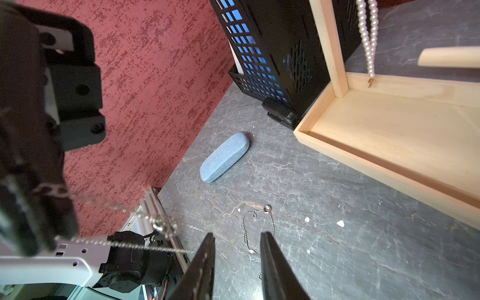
### By how much, and which way, is the jewelry display stand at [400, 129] off to the side of the gripper?
Right: 25.5cm

### Question for the scene: gripper goes 9.1cm ahead in its facing direction — is the jewelry display stand still beyond it? Reply YES or NO.
YES

